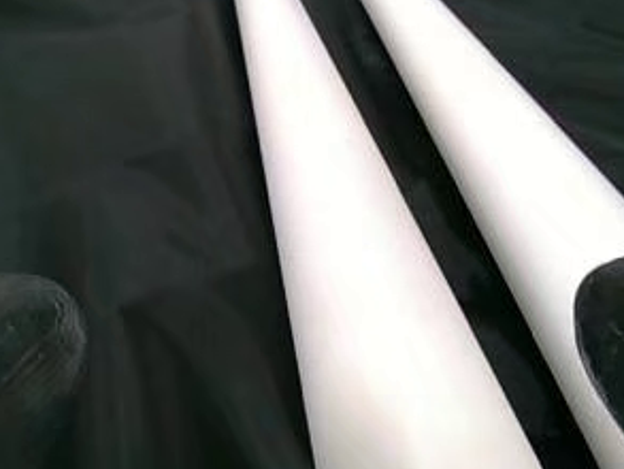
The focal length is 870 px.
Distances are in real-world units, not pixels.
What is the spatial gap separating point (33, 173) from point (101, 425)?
0.103 m

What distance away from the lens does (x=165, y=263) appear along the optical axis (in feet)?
0.693

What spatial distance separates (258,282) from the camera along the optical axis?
206 mm

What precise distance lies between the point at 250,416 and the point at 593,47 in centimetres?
23.8

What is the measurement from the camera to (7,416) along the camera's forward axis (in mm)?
76

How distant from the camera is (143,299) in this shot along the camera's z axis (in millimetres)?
200

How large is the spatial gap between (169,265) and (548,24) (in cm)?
22.6

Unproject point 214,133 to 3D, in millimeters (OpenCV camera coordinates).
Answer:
(-30, -31, 260)

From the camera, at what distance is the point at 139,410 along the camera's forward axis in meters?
0.172

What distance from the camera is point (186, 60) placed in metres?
0.301

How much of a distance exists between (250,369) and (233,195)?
68 millimetres

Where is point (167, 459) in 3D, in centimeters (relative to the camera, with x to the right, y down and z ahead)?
(-2.8, 4.2, 16.3)

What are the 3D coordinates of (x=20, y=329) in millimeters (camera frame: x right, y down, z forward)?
(-29, 9, 83)

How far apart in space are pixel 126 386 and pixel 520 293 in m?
0.084

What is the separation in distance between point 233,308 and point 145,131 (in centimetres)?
8.9

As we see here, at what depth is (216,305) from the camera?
0.198 metres

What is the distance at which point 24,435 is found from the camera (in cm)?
8.0

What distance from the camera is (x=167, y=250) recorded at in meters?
0.215
